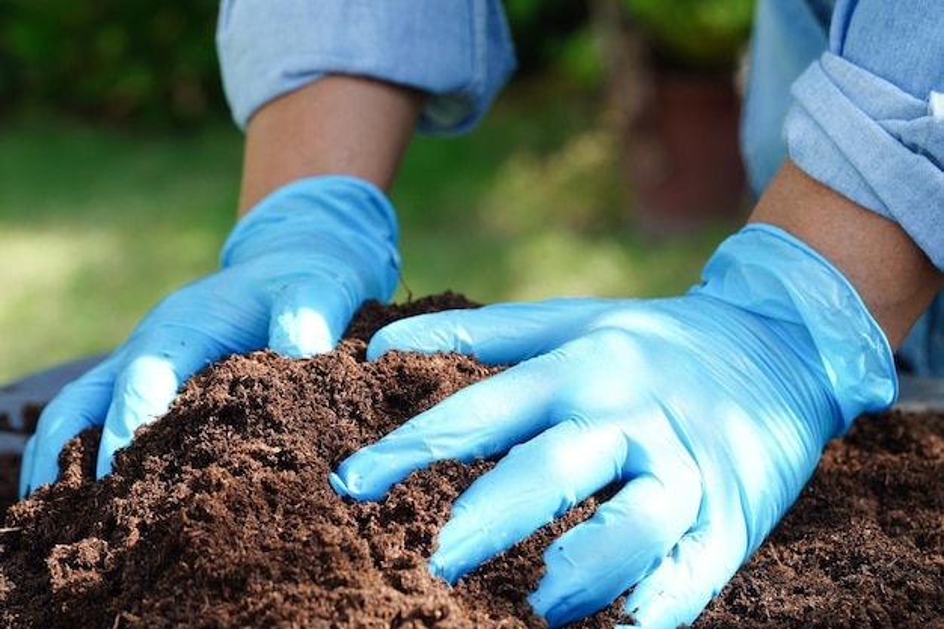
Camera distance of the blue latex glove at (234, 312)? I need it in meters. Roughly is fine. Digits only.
0.63
